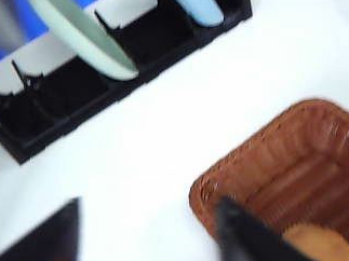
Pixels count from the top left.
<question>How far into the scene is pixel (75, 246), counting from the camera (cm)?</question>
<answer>about 12.2 cm</answer>
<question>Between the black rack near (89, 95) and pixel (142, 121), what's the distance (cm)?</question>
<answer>about 9.0 cm</answer>
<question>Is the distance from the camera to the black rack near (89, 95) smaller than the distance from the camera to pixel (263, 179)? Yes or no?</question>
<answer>no</answer>
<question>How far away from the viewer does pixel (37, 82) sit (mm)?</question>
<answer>about 715 mm</answer>
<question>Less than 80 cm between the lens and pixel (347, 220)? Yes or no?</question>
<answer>yes</answer>
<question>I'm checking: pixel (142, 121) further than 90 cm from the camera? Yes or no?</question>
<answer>no</answer>
